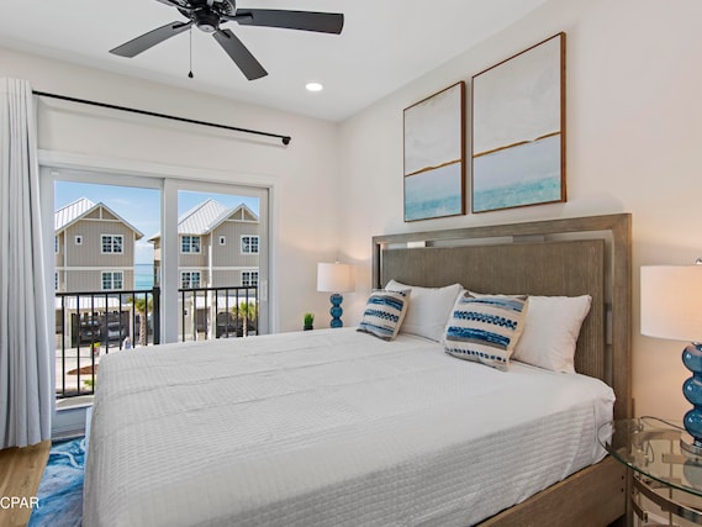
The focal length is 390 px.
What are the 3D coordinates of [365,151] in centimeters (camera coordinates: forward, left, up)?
(375, -14, 108)

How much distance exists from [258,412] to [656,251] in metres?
1.86

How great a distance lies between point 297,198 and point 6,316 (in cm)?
243

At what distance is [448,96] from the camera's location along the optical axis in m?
2.83

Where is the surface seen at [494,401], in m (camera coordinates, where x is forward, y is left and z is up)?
(1.46, -0.53, -0.52)

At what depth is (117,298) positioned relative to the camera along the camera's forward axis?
3391 mm

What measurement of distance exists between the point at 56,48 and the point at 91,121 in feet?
1.60

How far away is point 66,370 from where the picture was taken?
131 inches

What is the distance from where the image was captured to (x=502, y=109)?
96.4 inches

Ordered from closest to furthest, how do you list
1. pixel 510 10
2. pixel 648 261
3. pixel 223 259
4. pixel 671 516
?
pixel 671 516, pixel 648 261, pixel 510 10, pixel 223 259

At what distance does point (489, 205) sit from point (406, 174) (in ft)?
2.91

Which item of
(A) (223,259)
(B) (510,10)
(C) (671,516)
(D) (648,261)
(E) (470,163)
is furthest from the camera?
(A) (223,259)

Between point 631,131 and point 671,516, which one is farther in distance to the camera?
point 631,131

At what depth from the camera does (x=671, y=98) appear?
69.0 inches

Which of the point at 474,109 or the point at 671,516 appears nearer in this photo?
the point at 671,516

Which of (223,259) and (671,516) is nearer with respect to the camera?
(671,516)

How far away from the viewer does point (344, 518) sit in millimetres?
992

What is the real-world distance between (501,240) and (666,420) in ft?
3.95

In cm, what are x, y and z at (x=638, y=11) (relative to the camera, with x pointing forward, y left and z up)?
(187, -136, 119)

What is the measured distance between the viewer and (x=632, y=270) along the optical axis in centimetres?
186

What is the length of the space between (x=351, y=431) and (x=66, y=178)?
3.04 meters

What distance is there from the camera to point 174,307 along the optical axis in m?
3.30

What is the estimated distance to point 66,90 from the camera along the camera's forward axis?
9.26 feet
